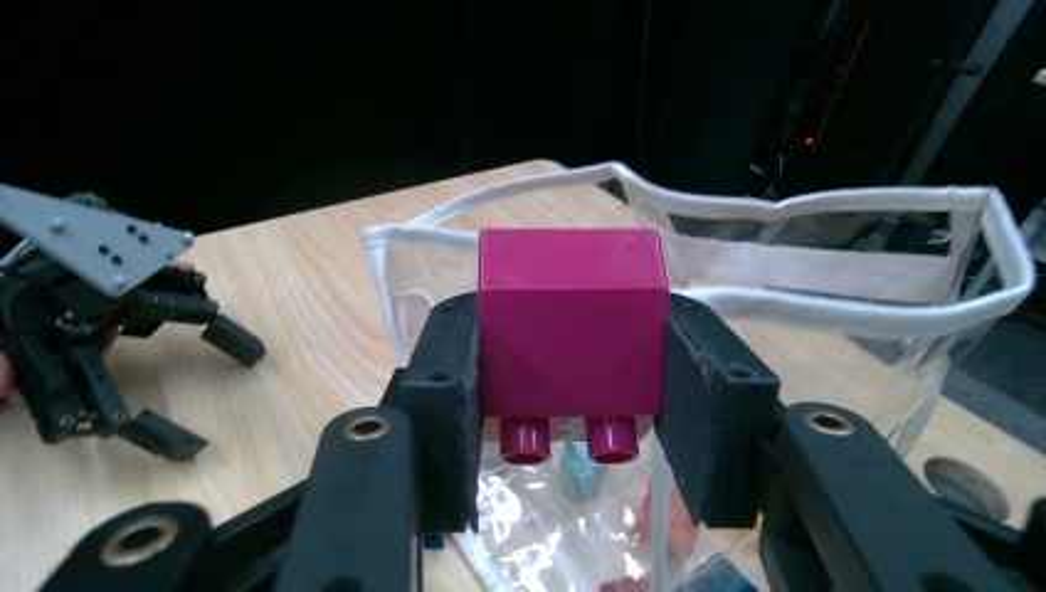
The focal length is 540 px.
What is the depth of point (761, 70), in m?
1.422
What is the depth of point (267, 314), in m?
0.428
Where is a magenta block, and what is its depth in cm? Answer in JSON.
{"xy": [561, 368], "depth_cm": 8.4}
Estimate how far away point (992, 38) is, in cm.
163.0
